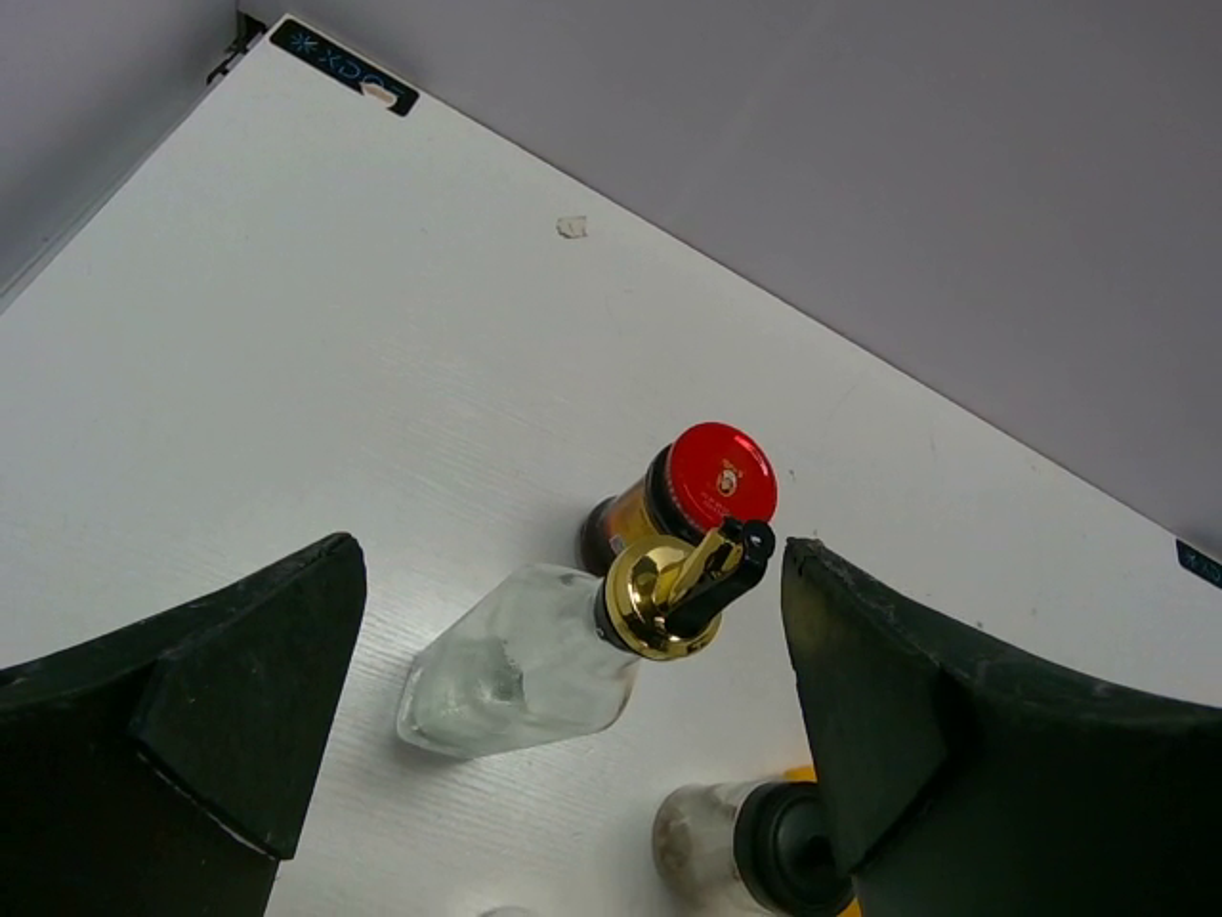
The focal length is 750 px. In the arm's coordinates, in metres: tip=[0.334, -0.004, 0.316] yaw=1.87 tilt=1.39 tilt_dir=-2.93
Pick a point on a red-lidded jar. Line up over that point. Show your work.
Red-lidded jar: at (711, 476)
Spot straight below the gripper: (337, 741)
Error right in the picture ≈ 0.148 m
Error up in the picture ≈ 0.124 m
Picture right, in the arm's axes = (cos(yaw), sin(yaw)) = (cos(1.87), sin(1.87)) = (-0.295, 0.956)
Picture up, in the arm's axes = (-sin(yaw), cos(yaw)) = (-0.956, -0.295)
Move = error right * picture right + error up * picture up = 0.148 * (-0.295, 0.956) + 0.124 * (-0.956, -0.295) = (-0.162, 0.105) m
New position = tip + move = (0.334, -0.004) + (-0.162, 0.105) = (0.172, 0.101) m
Distance to move = sqrt((-0.162)^2 + 0.105^2) = 0.193 m
Lined up before the move (within 0.02 m)? 0.193 >= 0.02, so no
